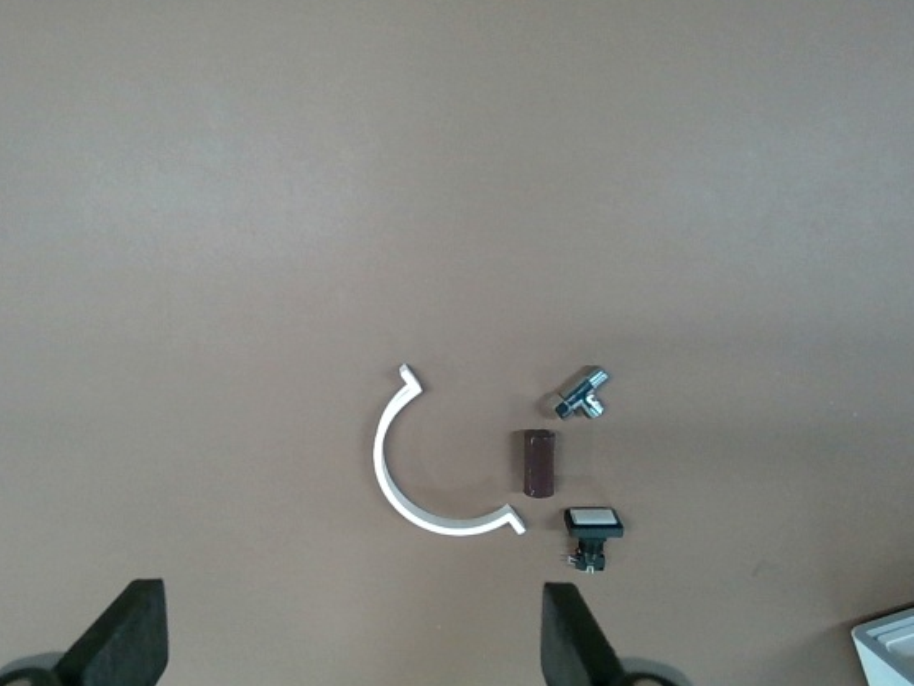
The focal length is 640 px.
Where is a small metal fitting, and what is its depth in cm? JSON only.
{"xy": [579, 390], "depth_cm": 59.2}
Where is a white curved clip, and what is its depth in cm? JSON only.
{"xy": [459, 527], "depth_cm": 62.8}
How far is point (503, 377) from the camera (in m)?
0.614
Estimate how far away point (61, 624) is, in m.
0.698
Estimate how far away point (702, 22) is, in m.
0.543
